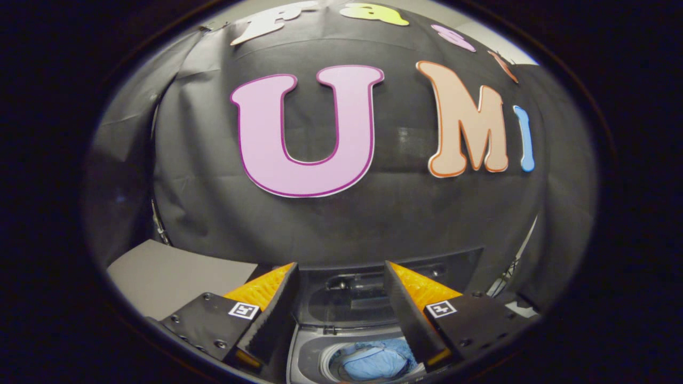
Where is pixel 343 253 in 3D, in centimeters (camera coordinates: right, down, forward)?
(-0.5, 13.7, 36.9)

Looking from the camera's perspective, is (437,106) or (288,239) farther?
(288,239)

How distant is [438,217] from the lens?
35.7 cm

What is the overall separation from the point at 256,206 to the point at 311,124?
0.215 meters

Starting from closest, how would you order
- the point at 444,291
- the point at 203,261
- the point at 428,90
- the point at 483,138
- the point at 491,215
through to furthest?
the point at 444,291 → the point at 203,261 → the point at 428,90 → the point at 483,138 → the point at 491,215

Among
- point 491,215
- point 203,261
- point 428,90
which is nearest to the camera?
point 203,261

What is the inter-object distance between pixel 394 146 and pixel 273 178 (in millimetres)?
234

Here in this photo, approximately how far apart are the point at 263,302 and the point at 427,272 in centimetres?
23.3

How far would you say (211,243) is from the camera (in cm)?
34.3

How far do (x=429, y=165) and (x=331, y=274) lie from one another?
26.7cm

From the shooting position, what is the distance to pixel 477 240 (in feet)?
1.285

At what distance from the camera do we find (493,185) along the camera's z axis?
34.3 centimetres

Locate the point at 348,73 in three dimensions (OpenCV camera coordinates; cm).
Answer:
(0.4, -26.5, 24.2)

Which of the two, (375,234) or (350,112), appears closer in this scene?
(350,112)

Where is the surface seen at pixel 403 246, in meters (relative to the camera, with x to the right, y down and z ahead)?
(0.131, 0.124, 0.373)

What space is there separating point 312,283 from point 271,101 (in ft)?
1.231

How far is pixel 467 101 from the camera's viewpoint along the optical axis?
0.837ft

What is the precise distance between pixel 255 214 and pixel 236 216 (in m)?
0.050

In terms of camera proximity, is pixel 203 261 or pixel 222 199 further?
pixel 222 199

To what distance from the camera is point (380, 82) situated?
0.252 meters

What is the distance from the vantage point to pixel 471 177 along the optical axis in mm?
330

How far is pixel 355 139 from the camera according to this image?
28.9cm

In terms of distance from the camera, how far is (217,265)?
206 millimetres
